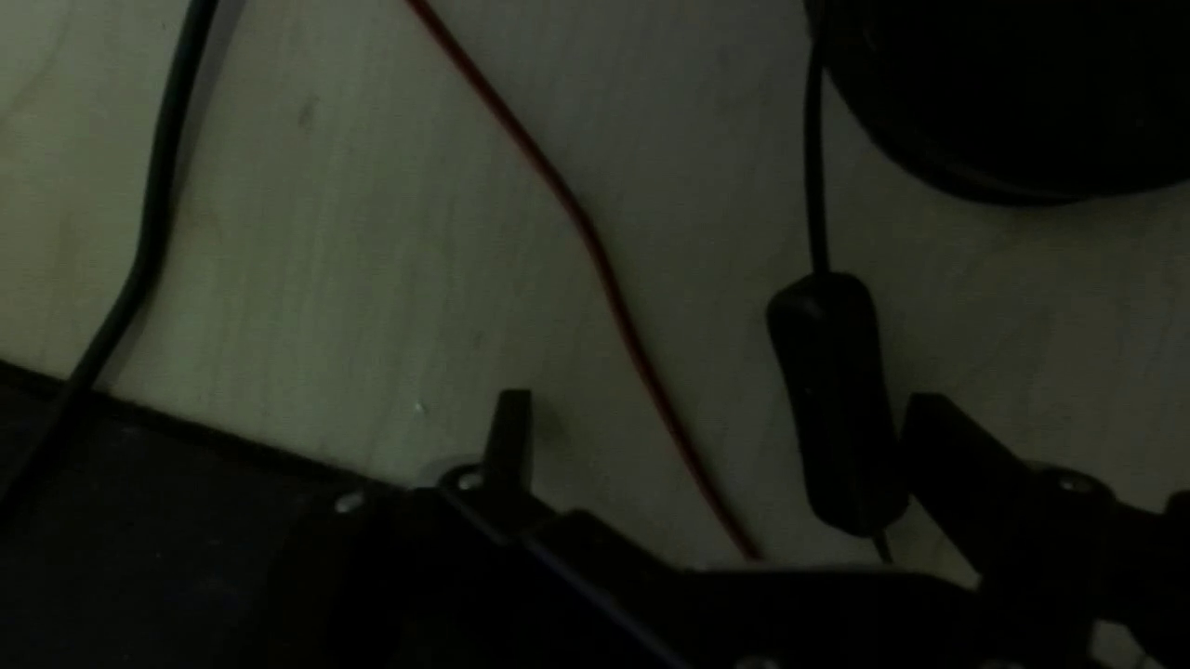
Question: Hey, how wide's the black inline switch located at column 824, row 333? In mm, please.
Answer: Roughly 20 millimeters.

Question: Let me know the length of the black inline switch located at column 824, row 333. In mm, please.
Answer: Roughly 60 millimeters.

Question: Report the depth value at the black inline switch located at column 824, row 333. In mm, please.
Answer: Roughly 141 millimeters.

